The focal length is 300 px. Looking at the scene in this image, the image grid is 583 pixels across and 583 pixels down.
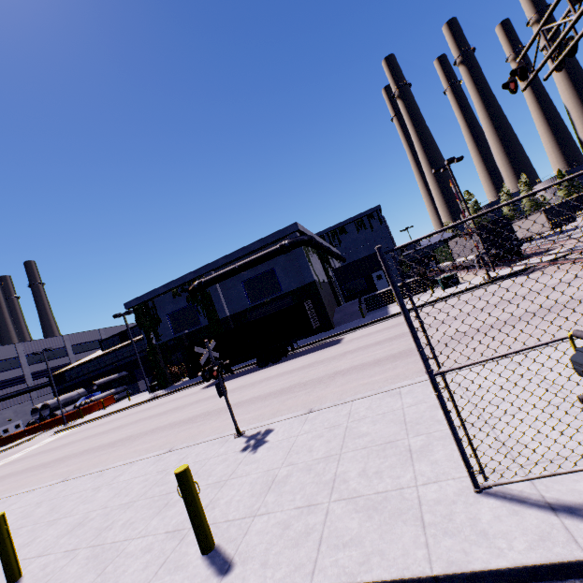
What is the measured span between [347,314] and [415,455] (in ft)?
88.7

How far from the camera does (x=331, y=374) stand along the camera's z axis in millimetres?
12639

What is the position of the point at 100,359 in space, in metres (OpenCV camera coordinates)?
(-30.91, 11.07, 48.88)

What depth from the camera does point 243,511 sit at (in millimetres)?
4914

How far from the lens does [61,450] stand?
20.1 meters

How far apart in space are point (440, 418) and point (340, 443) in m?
1.93

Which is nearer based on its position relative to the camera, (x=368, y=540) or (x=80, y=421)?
(x=368, y=540)

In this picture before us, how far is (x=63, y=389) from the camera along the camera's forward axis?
51270 mm

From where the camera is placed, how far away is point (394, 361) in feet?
36.2

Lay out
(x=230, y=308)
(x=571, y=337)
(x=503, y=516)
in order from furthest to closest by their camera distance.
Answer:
1. (x=230, y=308)
2. (x=503, y=516)
3. (x=571, y=337)

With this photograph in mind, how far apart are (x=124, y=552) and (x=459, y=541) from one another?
5256 mm

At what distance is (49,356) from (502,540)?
7188 centimetres

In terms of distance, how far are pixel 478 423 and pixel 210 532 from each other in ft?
14.5

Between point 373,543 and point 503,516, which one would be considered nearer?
point 503,516

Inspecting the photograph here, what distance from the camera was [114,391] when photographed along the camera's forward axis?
45.0 metres

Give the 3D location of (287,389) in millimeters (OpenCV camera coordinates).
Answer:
(-155, 4247, 12981)

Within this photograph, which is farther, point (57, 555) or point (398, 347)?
point (398, 347)

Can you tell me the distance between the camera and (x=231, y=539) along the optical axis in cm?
435

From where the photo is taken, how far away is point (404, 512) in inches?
143

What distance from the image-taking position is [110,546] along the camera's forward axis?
17.8ft

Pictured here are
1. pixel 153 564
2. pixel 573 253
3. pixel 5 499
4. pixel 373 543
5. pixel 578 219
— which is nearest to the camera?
pixel 373 543

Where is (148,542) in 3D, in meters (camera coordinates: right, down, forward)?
(-2.41, 4.22, 5.09)

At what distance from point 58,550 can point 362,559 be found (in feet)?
21.2
